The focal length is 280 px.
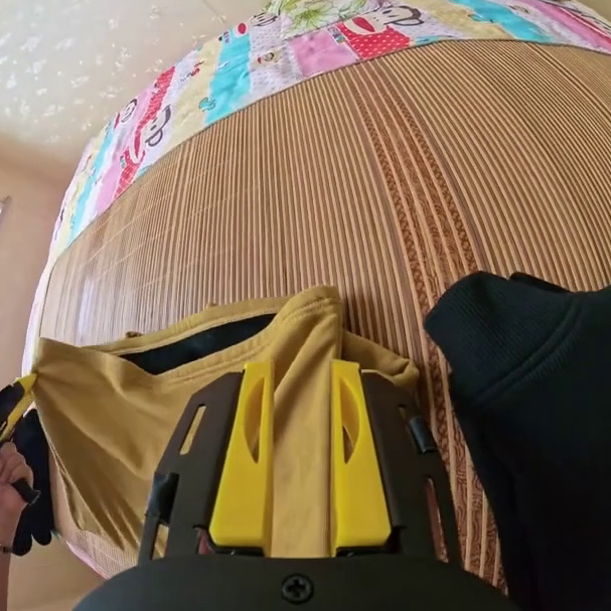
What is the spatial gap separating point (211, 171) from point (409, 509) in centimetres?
46.0

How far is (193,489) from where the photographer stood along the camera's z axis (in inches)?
2.30

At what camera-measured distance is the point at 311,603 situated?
3.1cm

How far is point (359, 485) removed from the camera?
0.205 feet

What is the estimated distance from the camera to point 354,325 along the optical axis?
0.730 feet

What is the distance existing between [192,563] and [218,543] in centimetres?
1.2

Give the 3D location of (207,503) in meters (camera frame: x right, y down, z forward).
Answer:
(-0.025, 0.048, 0.056)

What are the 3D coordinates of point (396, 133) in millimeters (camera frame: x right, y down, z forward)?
(91, -180, 263)

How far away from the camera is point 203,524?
5.0 cm

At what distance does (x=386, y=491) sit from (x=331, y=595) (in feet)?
0.107

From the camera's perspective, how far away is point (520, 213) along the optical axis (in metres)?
0.188

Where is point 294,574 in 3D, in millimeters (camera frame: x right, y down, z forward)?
(-2, 49, 37)

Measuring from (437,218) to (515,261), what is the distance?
7.0cm

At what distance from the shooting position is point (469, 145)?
0.740ft

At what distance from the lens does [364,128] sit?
28.3 cm

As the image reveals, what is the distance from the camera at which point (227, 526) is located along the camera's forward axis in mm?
51

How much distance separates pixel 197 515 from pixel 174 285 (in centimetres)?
33.5
